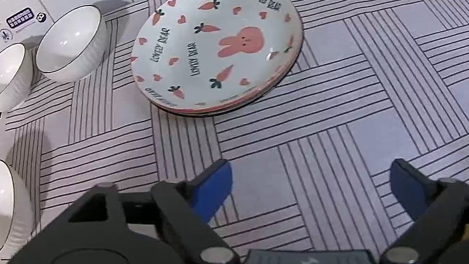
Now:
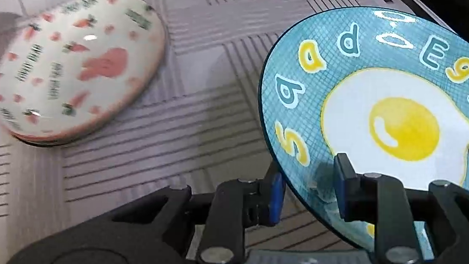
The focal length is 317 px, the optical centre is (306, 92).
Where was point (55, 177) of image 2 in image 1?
[210, 142]
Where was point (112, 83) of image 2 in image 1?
[254, 57]
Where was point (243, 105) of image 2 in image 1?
[369, 71]
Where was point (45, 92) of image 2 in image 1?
[186, 70]
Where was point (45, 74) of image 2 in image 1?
[181, 54]
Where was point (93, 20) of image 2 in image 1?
[218, 3]
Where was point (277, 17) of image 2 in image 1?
out of view
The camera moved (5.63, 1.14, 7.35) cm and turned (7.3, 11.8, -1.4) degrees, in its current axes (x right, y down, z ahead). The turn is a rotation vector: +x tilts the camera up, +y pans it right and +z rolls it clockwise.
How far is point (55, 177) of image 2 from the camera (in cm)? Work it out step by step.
In image 1: (210, 142)
Lens distortion: too large to triangulate
Estimated depth ~ 20.6 cm
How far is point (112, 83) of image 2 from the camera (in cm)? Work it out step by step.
In image 1: (254, 57)
Lens distortion: too large to triangulate
Estimated depth ~ 26.2 cm
